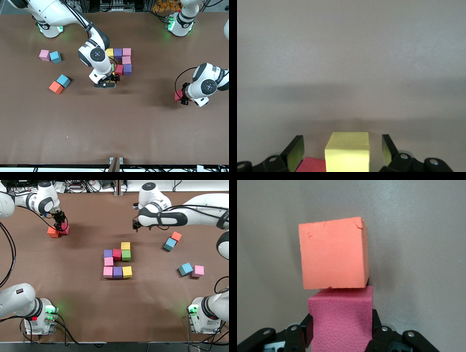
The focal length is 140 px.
Q1. Distance, the spot at pixel x=424, y=130 to the yellow block at x=348, y=151, in centimeters? Tell me briefly.
A1. ~14.1 cm

Q2. Depth to the yellow block at x=348, y=151, please. [centimeters] Tell me briefly.
A2. About 18.2 cm from the camera.

Q3. What's the length of the vector from the spot at pixel x=419, y=83 to the spot at pixel x=237, y=71, in centimeters? Tell me briefly.
A3. Just about 32.7 cm.

Q4. What depth does the camera see the spot at pixel x=389, y=29 at, in centimeters? Tell me briefly.
A4. Roughly 22.2 cm from the viewpoint.

Q5. Which is at a greater distance from the camera, the spot at pixel x=237, y=71 or the spot at pixel x=388, y=23? Answer in a sentence.
A5. The spot at pixel x=237, y=71 is further.

Q6. the depth at the spot at pixel x=424, y=130, in centimeters? Tell me briefly.
A6. Looks like 23.6 cm.

